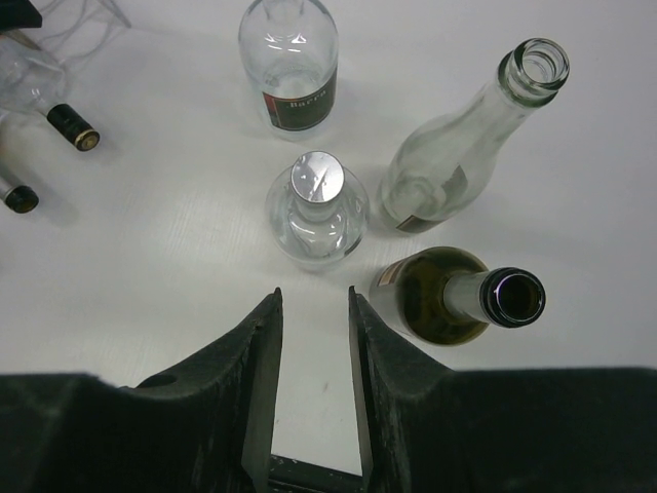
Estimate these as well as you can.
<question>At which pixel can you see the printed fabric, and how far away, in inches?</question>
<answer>I don't see any printed fabric in this image.</answer>
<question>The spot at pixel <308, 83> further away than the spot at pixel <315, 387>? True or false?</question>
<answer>false</answer>
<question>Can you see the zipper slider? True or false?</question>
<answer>false</answer>
